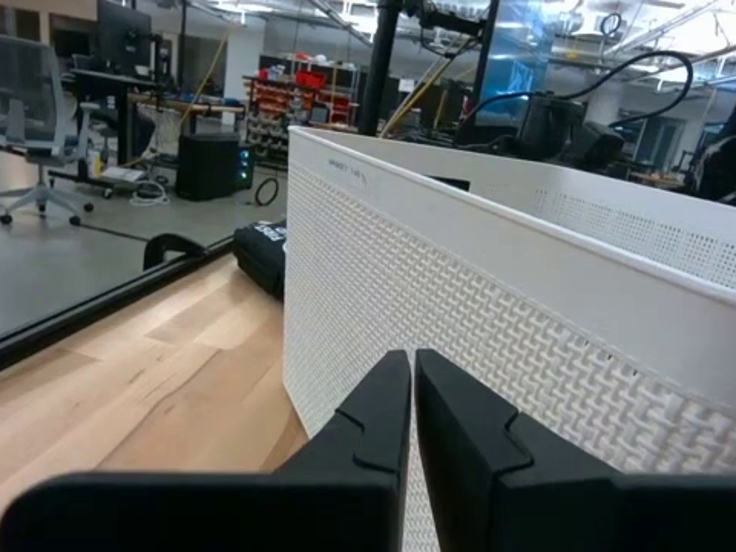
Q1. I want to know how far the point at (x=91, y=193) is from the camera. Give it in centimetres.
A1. 422.5 cm from the camera.

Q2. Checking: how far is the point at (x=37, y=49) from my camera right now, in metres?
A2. The depth is 3.088 m.

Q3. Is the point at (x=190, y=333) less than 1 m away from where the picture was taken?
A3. yes

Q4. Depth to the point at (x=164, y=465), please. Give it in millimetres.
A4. Somewhere near 329 mm.

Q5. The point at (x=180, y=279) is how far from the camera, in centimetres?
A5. Looks like 63.6 cm.

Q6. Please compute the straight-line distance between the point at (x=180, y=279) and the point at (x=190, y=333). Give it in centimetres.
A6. Somewhere around 15.0 cm.

